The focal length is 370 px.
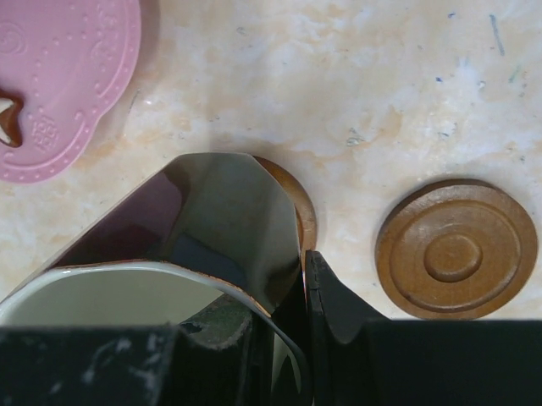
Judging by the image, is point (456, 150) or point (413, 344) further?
point (456, 150)

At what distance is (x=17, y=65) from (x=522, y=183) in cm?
33.4

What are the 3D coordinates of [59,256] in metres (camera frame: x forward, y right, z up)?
(0.090, -0.049, -0.013)

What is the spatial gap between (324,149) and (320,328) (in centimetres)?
17.7

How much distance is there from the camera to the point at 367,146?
0.767 ft

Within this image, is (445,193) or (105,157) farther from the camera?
(105,157)

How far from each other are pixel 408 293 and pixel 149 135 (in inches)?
8.41

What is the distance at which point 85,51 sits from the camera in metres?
0.234

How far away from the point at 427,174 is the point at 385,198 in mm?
31

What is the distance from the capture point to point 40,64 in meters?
0.243

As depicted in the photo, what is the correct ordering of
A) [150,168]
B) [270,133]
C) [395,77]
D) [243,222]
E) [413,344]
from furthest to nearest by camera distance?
[150,168] > [270,133] > [395,77] > [243,222] > [413,344]

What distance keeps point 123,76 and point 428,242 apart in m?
0.221

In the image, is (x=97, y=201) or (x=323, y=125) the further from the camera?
(x=97, y=201)

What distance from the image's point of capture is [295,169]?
0.811 ft

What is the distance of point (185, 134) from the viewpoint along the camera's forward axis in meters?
0.250

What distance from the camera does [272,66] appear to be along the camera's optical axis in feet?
0.739

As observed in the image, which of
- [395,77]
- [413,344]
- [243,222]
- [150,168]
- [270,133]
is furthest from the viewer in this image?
[150,168]

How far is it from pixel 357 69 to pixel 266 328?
178 mm

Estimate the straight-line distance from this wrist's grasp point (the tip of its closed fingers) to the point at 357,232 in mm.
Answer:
120

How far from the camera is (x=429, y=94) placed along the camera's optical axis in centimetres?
21.6

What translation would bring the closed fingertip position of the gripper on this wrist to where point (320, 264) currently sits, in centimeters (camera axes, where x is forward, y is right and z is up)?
(-2.8, 0.7, 0.1)

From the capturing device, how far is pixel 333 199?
251 mm

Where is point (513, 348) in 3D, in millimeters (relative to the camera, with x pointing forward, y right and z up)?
(30, 22, -13)

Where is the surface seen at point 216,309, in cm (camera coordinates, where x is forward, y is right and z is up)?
(8.6, -1.2, -2.5)

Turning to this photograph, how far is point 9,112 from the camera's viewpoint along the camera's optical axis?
0.248 m

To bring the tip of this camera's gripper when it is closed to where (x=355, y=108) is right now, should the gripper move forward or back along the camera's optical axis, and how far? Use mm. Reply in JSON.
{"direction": "forward", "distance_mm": 78}

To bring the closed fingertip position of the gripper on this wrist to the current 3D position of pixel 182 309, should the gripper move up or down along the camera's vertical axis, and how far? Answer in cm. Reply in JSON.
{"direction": "down", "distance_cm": 2.2}
